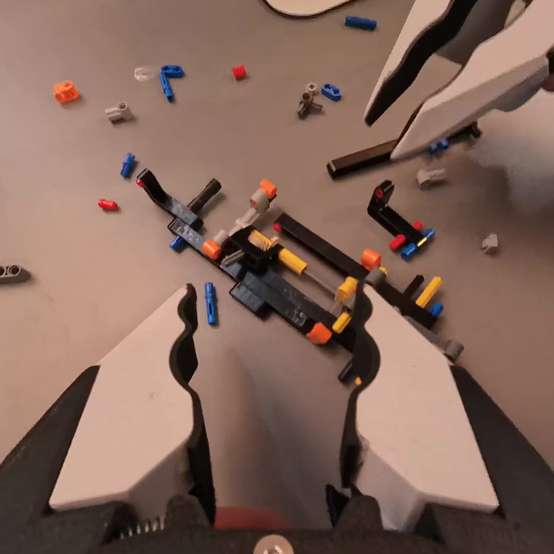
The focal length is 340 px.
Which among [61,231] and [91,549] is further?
[61,231]

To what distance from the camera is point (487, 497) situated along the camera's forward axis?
0.182 ft

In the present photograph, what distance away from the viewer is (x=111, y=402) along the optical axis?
0.075 metres

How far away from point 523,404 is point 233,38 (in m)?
0.313

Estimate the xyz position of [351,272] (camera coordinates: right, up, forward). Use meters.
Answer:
(0.040, 0.001, 0.184)

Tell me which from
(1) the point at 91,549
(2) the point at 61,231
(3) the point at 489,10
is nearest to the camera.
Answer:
(1) the point at 91,549

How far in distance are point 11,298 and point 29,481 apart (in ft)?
0.567

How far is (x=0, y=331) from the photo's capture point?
18.4 cm

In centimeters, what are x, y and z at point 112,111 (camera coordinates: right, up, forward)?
(-11.0, 10.8, 24.5)

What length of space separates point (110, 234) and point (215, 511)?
0.542 feet

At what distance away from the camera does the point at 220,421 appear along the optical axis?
0.161 meters

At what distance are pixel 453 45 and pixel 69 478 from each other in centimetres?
23.9

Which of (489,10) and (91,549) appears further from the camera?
(489,10)

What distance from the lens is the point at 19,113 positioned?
256 millimetres

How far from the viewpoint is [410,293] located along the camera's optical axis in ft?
0.588

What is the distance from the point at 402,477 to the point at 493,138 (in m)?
0.248

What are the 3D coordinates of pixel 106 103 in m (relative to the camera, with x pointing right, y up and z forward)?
(-0.121, 0.119, 0.258)

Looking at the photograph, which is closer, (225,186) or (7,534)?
(7,534)

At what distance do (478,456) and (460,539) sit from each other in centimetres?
1.8

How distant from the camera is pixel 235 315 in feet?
0.610

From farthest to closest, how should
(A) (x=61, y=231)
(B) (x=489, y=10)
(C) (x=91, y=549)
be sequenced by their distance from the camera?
(A) (x=61, y=231) → (B) (x=489, y=10) → (C) (x=91, y=549)

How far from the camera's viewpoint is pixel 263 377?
0.558ft

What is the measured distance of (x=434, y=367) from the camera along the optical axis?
0.086 metres
